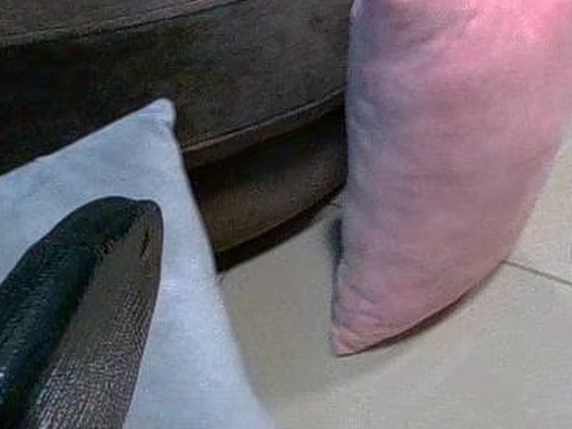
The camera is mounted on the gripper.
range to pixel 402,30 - 39.2 cm
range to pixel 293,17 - 44.6 cm
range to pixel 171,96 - 44.9 cm
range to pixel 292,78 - 48.8 cm
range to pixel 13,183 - 40.9 cm
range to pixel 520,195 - 52.8 cm
